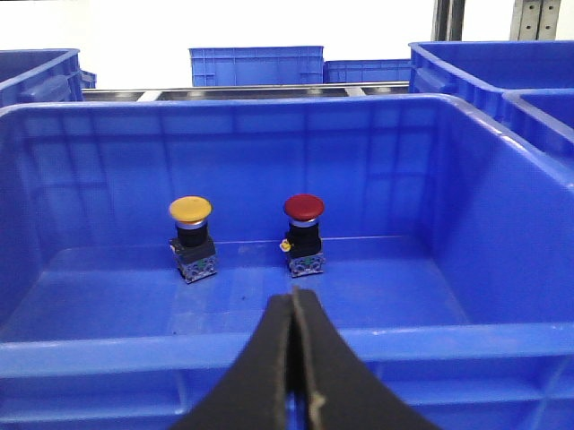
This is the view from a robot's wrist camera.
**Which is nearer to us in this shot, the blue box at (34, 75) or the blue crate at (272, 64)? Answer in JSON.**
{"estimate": "blue box"}

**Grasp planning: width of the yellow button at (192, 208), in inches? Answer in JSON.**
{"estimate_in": 1.4}

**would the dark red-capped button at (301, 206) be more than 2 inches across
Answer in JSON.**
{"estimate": false}

